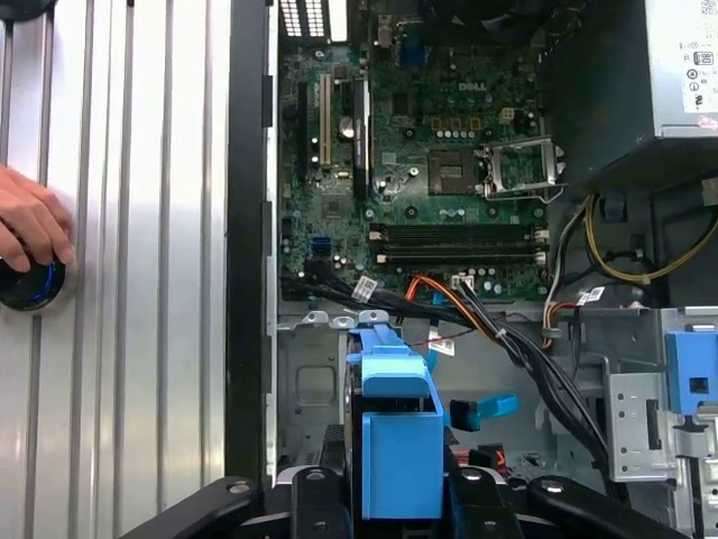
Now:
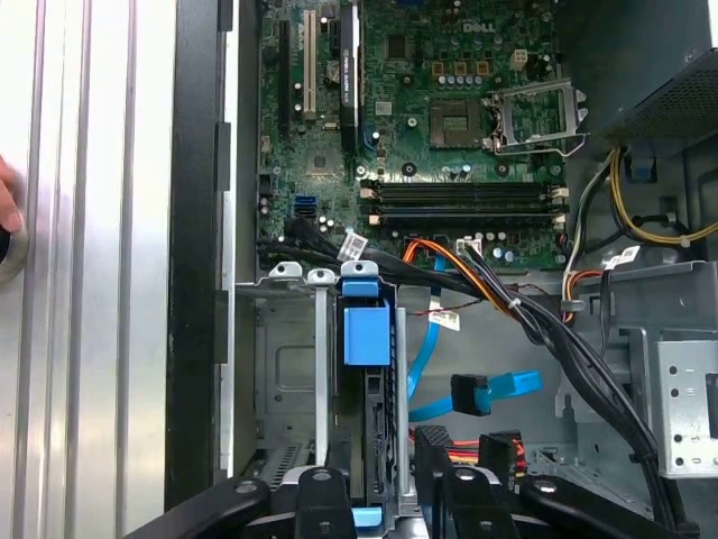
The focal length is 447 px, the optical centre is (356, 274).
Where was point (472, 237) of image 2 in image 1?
[466, 273]
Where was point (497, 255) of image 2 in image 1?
[487, 288]
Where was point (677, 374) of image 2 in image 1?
[623, 400]
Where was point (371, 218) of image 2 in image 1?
[379, 257]
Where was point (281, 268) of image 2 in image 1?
[311, 316]
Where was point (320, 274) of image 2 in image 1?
[342, 320]
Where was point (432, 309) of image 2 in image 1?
[431, 338]
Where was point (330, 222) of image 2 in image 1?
[343, 260]
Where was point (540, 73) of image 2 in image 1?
[525, 127]
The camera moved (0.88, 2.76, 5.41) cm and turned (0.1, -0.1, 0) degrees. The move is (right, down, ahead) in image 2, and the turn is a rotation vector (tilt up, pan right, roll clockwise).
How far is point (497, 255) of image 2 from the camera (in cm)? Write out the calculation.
In image 1: (487, 288)
Lens distortion: small
With the camera's turn undone = (487, 288) rotated by (-0.1, 0.1, 0) degrees = (488, 289)
Disparity in y = 289 - 255 = 34 px
Pixels from centre = 289 - 274 = 15 px
Depth = (focal length · move down - pixels from centre · move ahead) / disparity = (447 · 2.76 - 15 · 5.41) / 34 = (1233.72 - 81.15) / 34 = 1152.57 / 34 = 33.9 cm
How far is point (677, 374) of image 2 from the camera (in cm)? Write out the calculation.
In image 1: (623, 400)
Lens distortion: small
With the camera's turn undone = (623, 400) rotated by (-0.1, 0.1, 0) degrees = (624, 401)
Disparity in x = 624 - 677 = -53 px
Pixels from centre = 624 - 356 = 268 px
Depth = (focal length · move right - pixels from centre · move ahead) / disparity = (447 · 0.88 - 268 · 5.41) / (-53) = (393.36 - 1449.88) / (-53) = -1056.52 / (-53) = 19.9 cm
